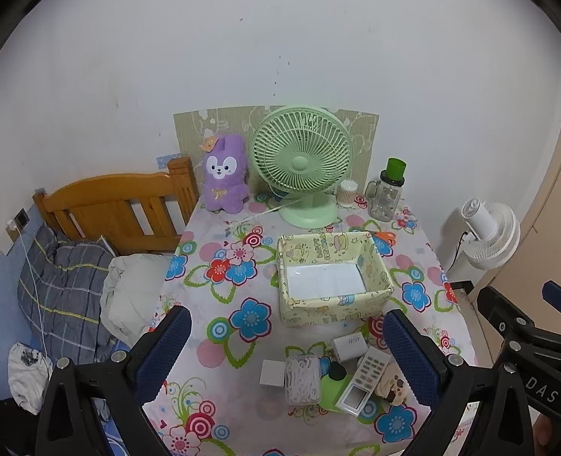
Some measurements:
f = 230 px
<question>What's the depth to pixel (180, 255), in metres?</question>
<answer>0.547 m</answer>
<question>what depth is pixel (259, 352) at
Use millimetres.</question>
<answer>372 mm</answer>
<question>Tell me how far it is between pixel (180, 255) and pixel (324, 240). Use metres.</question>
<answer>0.356 m</answer>
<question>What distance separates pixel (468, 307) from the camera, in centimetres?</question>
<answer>111.7 cm</answer>
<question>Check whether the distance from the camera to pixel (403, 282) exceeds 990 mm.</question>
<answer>No</answer>
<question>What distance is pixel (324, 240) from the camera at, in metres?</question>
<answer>0.465 m</answer>
